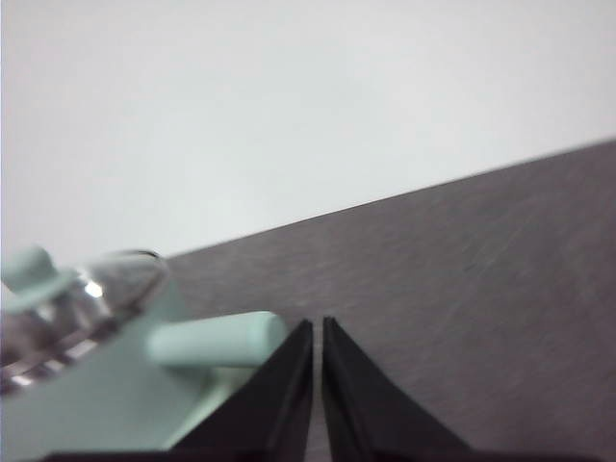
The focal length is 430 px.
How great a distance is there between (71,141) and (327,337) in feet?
2.621

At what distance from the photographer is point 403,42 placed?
0.647 metres

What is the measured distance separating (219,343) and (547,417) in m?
0.208

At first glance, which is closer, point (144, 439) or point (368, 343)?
point (144, 439)

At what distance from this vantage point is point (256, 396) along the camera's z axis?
81mm

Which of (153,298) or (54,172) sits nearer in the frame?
(153,298)

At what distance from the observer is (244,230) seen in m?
0.796

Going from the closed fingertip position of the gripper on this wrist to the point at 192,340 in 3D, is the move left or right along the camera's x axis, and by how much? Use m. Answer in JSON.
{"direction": "left", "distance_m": 0.076}

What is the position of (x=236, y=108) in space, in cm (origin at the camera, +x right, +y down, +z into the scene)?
(-13.0, -19.9, 71.4)

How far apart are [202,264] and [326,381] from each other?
649 mm

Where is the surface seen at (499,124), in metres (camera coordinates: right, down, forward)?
(0.285, -0.163, 0.677)

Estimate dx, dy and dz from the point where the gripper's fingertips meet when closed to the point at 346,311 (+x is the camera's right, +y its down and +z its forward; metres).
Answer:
(0.031, 0.056, 0.333)

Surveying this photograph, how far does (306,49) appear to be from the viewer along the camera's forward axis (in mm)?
666

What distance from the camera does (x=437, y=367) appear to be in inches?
13.45

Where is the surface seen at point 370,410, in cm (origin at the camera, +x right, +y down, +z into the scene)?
(0.9, 3.2, 7.6)

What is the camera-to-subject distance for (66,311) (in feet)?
0.960

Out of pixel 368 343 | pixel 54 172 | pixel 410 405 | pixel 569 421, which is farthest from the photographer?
pixel 54 172

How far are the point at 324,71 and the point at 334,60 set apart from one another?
2.2 centimetres

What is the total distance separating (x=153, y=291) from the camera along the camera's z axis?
0.284 m

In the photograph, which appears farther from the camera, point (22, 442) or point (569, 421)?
point (569, 421)

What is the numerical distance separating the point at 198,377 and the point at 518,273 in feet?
1.004

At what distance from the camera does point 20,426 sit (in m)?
0.241

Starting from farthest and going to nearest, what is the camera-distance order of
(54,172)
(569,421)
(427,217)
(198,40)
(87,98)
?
1. (54,172)
2. (87,98)
3. (198,40)
4. (427,217)
5. (569,421)

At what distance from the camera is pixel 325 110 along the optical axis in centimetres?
70.0

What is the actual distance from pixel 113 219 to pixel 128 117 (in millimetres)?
196

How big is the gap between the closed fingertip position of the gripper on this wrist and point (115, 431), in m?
0.204

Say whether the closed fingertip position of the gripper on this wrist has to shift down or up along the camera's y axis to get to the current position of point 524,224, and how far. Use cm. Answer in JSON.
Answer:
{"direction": "up", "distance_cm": 3.5}
